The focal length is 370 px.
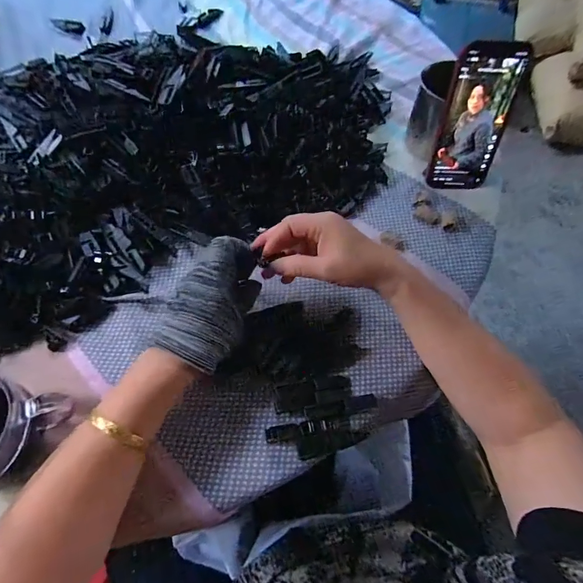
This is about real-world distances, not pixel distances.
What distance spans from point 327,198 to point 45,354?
0.345 meters

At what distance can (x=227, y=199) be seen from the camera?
0.438 meters

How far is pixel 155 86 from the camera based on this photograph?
1.444 ft

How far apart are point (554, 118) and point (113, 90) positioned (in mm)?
2155

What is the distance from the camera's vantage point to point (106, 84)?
454mm

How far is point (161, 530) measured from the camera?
30.0 cm

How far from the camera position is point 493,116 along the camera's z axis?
17.15 inches

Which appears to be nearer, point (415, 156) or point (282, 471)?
point (282, 471)

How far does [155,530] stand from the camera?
300mm

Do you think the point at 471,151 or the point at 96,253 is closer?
the point at 96,253

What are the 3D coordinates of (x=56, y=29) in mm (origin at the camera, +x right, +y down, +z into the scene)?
(-412, -459, 655)

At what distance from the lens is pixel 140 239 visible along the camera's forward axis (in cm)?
41.2

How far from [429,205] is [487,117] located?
115 millimetres

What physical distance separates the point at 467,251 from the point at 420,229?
6.0 cm

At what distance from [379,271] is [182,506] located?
0.845 feet

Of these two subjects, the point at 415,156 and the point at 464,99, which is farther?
the point at 415,156

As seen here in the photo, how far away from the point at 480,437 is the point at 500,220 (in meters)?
1.706

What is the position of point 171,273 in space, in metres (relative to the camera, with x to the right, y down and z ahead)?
(-0.132, -0.020, 0.410)

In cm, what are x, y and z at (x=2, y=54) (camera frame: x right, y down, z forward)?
(-46.7, -38.3, 60.3)

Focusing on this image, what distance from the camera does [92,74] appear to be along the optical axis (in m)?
0.470

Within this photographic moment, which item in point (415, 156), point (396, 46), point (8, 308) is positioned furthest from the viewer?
point (396, 46)

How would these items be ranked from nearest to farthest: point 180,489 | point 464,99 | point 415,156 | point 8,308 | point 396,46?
1. point 180,489
2. point 8,308
3. point 464,99
4. point 415,156
5. point 396,46

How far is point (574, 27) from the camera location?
1.757m
